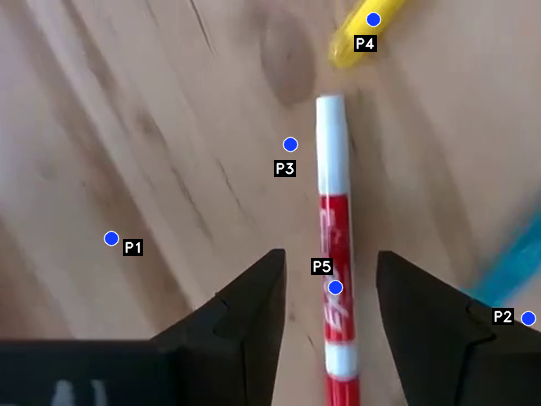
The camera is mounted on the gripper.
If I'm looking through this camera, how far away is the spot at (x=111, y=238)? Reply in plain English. Roughly 129 millimeters.
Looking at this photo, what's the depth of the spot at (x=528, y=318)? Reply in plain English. It's about 118 millimeters away.
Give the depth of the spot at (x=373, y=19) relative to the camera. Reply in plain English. Maybe 104 millimeters.
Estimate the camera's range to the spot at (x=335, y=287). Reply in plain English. Roughly 112 millimeters.
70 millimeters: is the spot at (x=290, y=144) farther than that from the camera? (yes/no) yes
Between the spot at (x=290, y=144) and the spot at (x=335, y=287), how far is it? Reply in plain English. Around 47 millimeters, point to point.
